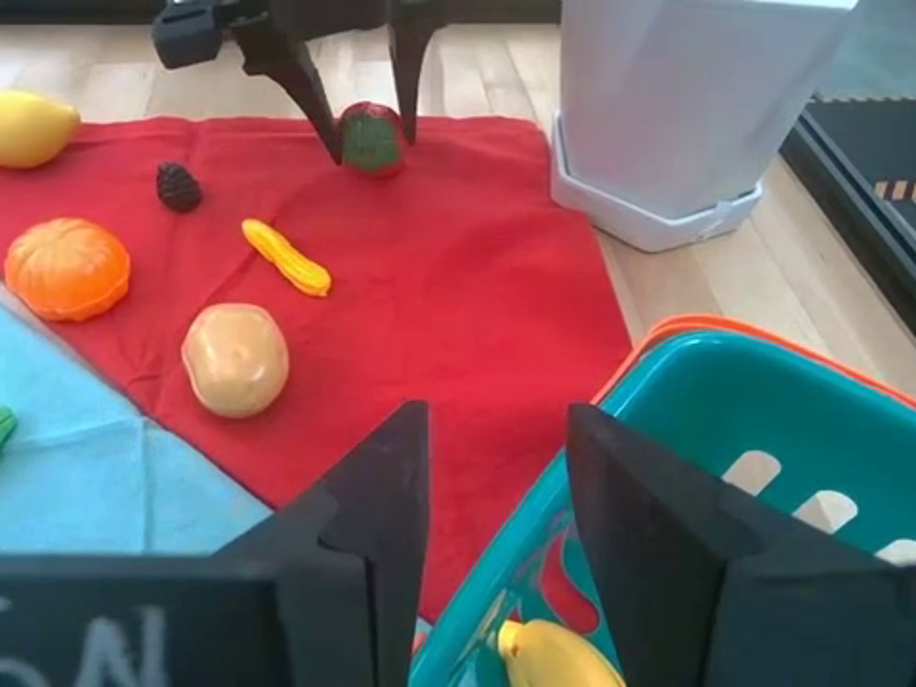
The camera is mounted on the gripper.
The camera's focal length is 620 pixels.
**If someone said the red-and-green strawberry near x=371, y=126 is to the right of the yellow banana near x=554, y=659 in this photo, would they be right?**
no

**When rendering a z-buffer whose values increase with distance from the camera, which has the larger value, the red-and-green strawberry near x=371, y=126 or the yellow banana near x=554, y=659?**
the red-and-green strawberry

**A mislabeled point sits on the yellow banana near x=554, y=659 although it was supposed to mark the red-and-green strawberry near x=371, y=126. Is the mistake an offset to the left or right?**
right

